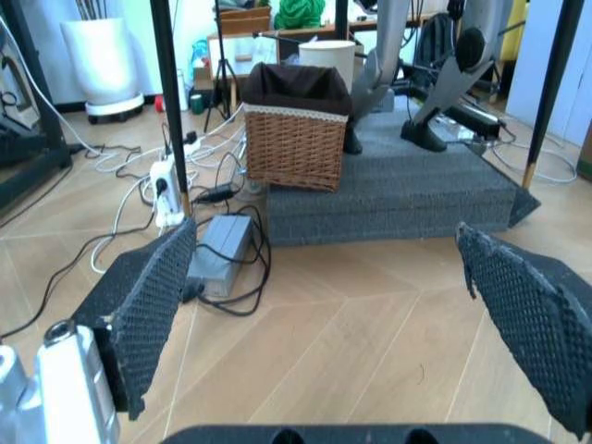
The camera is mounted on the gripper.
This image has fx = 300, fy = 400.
The wicker basket is how far from the camera, in centimeters? Roughly is fine. Just the number.
88
I need the length of the wicker basket. [centimeters] Roughly is fine. Just the number.
28
